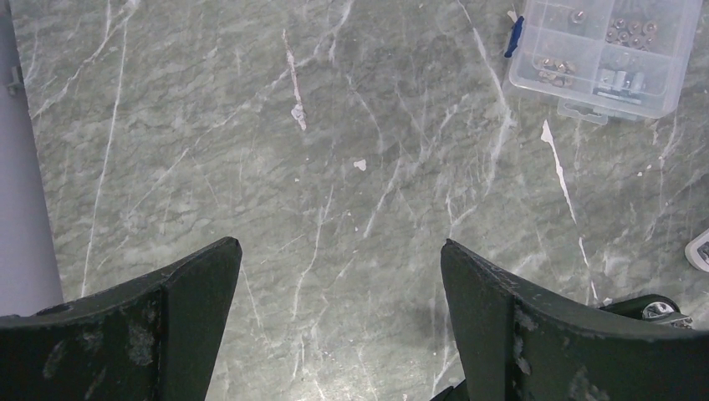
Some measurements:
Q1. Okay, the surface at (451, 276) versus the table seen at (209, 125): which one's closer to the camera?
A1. the surface at (451, 276)

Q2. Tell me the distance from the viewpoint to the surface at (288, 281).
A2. roughly 347 mm

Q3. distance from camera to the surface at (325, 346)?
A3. roughly 342 mm

